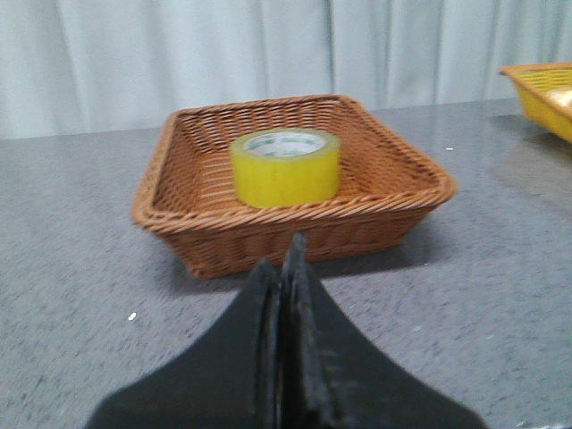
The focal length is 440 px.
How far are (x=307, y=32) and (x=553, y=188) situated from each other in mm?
446

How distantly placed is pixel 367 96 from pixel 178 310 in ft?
1.91

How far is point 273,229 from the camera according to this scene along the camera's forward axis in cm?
30.1

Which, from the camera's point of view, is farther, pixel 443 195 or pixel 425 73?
pixel 425 73

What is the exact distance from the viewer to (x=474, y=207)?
430mm

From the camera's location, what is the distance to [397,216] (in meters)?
0.31

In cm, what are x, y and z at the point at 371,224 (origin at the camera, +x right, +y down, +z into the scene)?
(6.2, 2.2, 32.0)

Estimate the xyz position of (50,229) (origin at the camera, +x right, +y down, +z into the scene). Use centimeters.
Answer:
(-23.6, 3.5, 44.1)

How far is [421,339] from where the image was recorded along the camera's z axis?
0.898ft

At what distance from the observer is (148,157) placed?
24.67 inches

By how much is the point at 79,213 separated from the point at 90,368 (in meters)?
0.24

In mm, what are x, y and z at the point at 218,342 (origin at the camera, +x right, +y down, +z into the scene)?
(-12, 26, 77)

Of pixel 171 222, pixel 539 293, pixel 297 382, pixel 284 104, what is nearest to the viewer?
pixel 297 382

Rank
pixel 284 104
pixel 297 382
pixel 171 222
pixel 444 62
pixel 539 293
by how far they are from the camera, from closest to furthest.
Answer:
pixel 297 382 < pixel 171 222 < pixel 539 293 < pixel 284 104 < pixel 444 62

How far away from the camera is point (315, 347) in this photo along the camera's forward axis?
76mm

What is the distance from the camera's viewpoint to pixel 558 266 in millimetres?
334

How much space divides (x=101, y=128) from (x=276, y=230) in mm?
566

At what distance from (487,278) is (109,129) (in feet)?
2.13

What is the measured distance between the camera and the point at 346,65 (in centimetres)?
75.3

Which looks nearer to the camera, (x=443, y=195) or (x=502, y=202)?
(x=443, y=195)

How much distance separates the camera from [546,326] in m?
0.28

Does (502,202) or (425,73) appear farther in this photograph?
(425,73)

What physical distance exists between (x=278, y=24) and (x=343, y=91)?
0.16m
